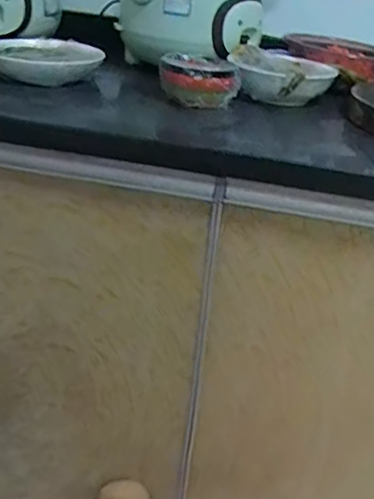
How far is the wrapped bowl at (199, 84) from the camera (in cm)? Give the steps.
Opposite edges: (159, 77), (240, 88)
Physical size ≈ 12.1 cm
Size in pixels = √((240 - 159)² + (88 - 77)²) = 82 px
Focal length ≈ 520 px
Depth = focal length · physical size / size in pixels = 520 · 12.1 / 82 = 76.7 cm
